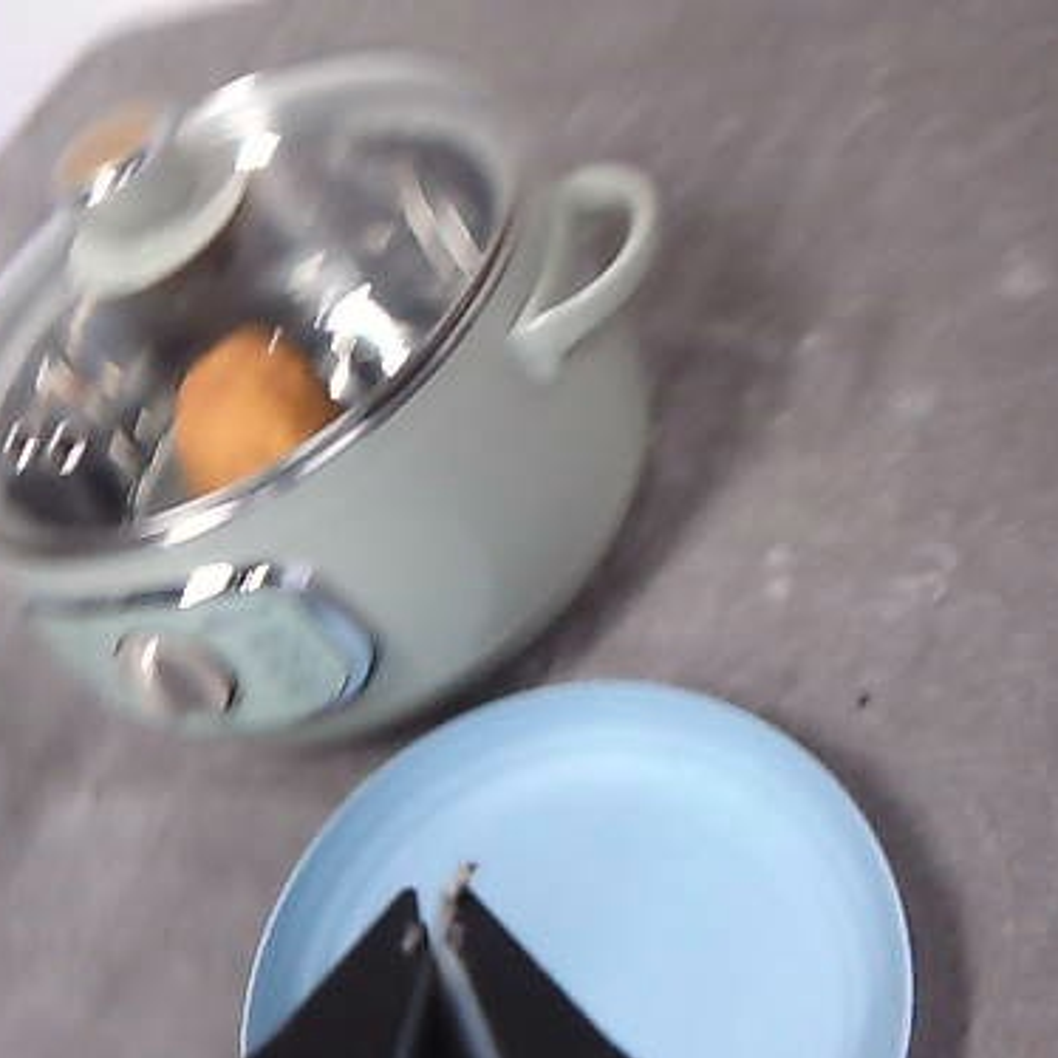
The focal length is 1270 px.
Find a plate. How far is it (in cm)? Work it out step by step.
Pixel: (669, 850)
Edge pixels: (318, 838), (910, 969)
Apparent span = √((910 − 318)² + (969 − 838)²) = 606 px
Real span ≈ 19.1 cm
Depth = focal length × real span / apparent span = 1270 × 19.1 / 606 = 40.0 cm
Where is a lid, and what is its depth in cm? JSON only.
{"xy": [258, 261], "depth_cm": 51.4}
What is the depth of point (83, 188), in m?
0.417
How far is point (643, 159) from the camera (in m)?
0.601
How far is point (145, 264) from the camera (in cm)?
42.1
